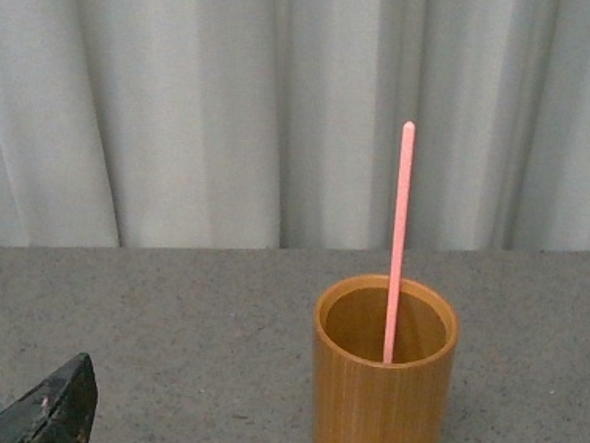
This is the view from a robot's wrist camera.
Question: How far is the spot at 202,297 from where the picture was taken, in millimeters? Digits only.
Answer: 581

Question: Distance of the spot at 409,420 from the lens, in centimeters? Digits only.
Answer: 33.9

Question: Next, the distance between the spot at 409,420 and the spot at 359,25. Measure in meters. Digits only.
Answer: 0.356

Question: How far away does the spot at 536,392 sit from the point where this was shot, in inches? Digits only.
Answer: 18.8

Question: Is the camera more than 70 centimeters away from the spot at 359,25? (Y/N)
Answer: N.

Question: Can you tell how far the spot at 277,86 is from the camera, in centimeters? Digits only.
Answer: 60.0

